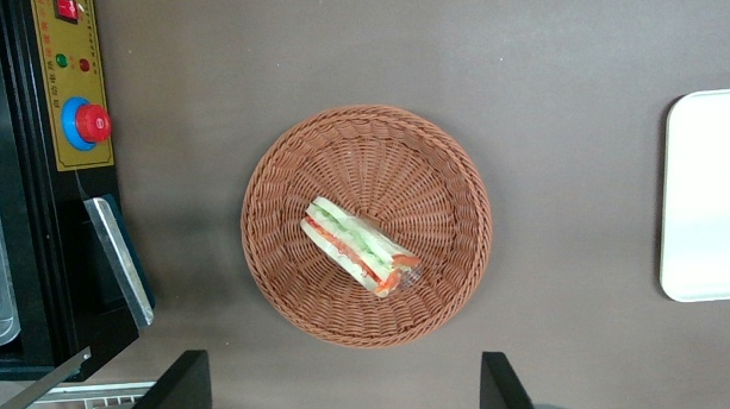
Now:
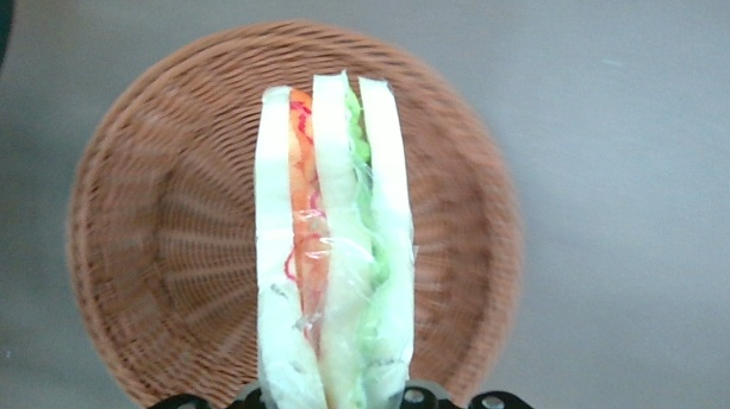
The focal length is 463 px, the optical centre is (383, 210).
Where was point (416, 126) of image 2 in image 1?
[404, 138]
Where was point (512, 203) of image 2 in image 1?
[469, 161]
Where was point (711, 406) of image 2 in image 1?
[628, 228]
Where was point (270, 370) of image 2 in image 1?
moved
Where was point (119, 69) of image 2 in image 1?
[232, 164]
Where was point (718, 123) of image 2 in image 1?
[572, 70]
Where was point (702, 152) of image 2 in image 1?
[569, 90]
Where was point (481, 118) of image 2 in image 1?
[439, 117]
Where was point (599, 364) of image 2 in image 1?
[556, 228]
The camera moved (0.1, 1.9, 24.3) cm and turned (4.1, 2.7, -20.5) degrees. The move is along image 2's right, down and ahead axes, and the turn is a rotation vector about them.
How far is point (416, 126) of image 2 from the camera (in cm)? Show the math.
In image 1: (404, 138)
Lens distortion: small
With the camera's turn undone = (404, 138) rotated by (-4.1, -2.7, 20.5) degrees = (400, 179)
Shift in y = 179 - 126 = 53 px
Pixels from centre = 179 - 210 = -31 px
Depth = (focal length * move down - pixels from centre * move ahead) / shift = (463 * 1.9 - (-31) * 24.3) / 53 = (879.7 - (-753.3)) / 53 = 1633 / 53 = 30.8 cm
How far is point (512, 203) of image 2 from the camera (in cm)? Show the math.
In image 1: (469, 161)
Lens distortion: small
With the camera's turn undone = (469, 161) rotated by (-4.1, -2.7, 20.5) degrees = (453, 223)
Shift in x = 453 - 512 = -59 px
Pixels from centre = 453 - 383 = 70 px
Depth = (focal length * move right - pixels from centre * move ahead) / shift = (463 * 0.1 - 70 * 24.3) / (-59) = (46.3 - 1701) / (-59) = -1654.7 / (-59) = 28.0 cm
